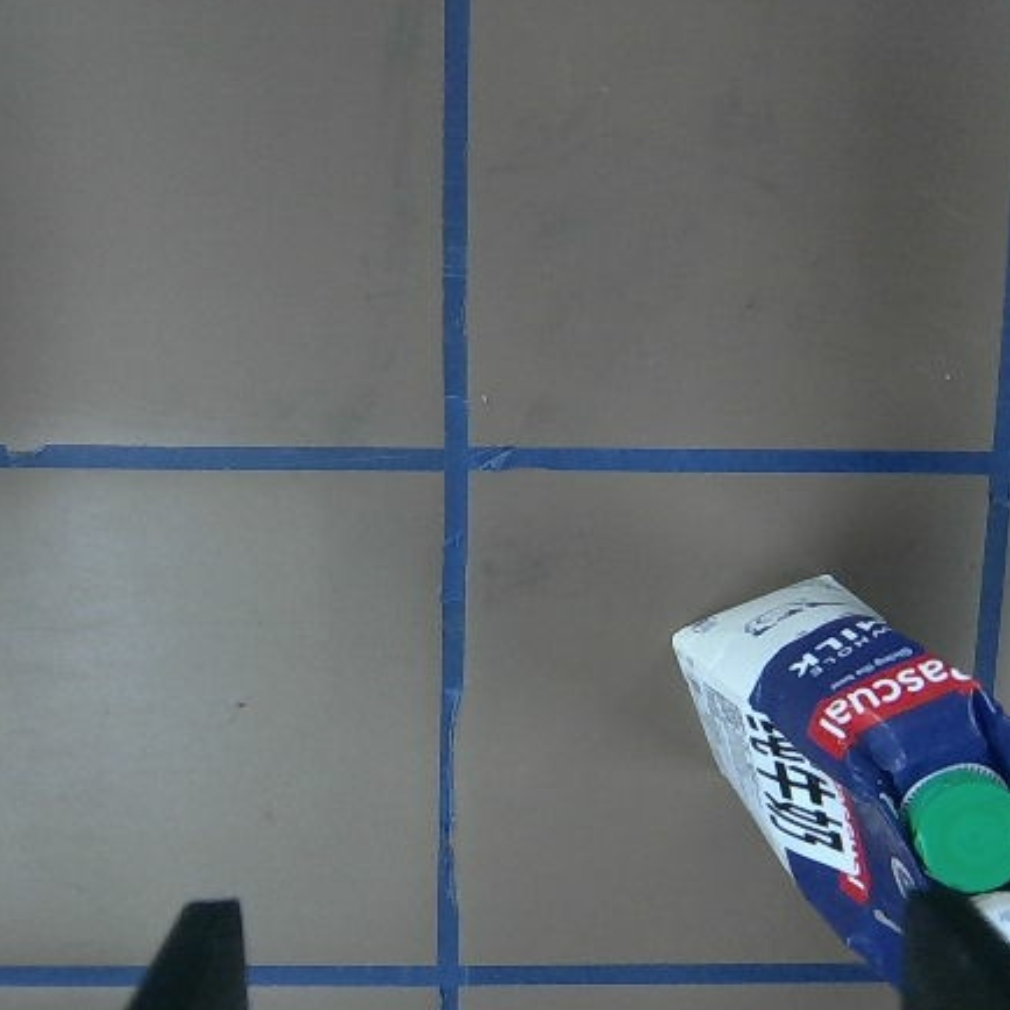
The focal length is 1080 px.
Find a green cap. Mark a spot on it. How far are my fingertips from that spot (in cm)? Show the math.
Where the fingertips would meet: pixel (568, 925), depth ≈ 16.0 cm
Green cap: pixel (976, 829), depth ≈ 29.1 cm
Ahead = object depth − fingertip depth = 29.1 − 16.0 = 13.1 cm
Right of the fingertips ≈ 12.0 cm
Down from the fingertips ≈ 2.4 cm
Distance = √(ahead² + right² + down²) = √(13.1² + 12.0² + 2.4²) = 17.9 cm
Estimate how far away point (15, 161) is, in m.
0.44
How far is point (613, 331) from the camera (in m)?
0.46
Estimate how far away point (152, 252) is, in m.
0.45
